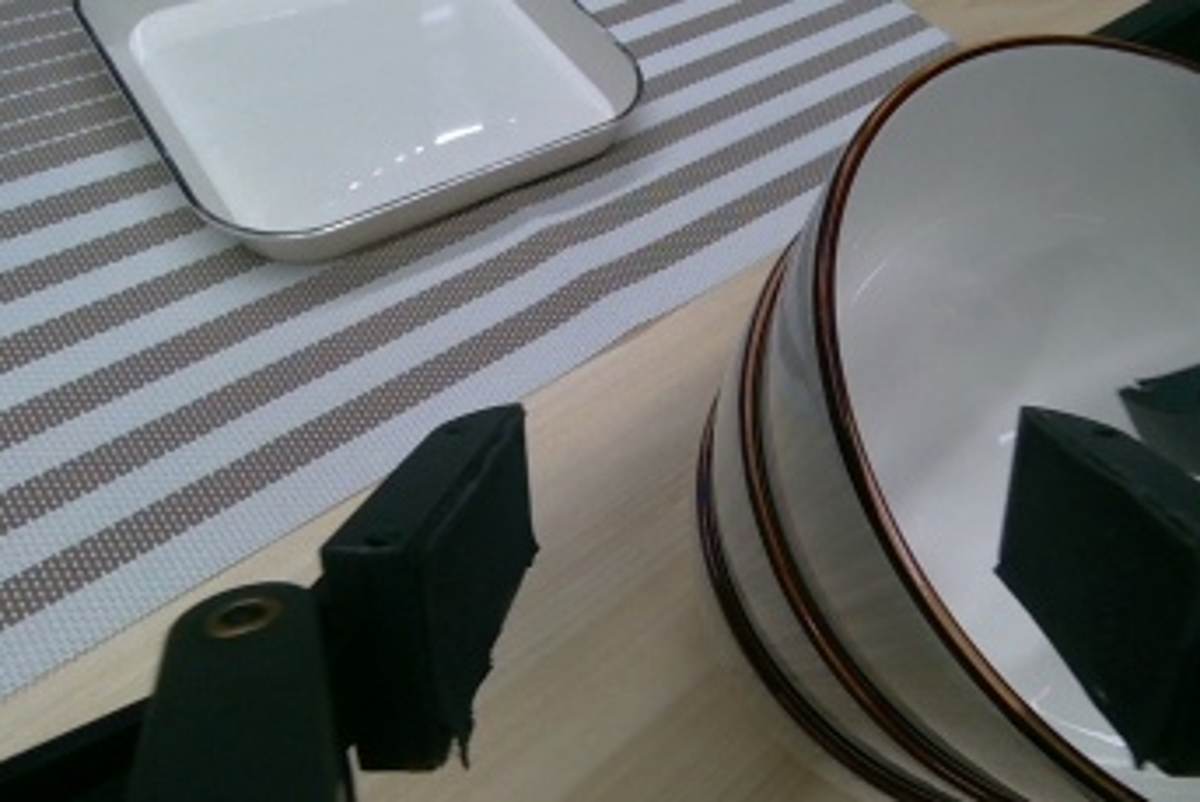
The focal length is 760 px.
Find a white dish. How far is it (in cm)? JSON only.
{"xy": [344, 113], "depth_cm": 26.2}
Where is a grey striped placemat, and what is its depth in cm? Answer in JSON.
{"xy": [204, 386], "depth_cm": 20.4}
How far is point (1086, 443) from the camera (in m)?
0.088
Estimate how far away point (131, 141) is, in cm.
24.3
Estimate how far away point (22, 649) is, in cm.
16.7
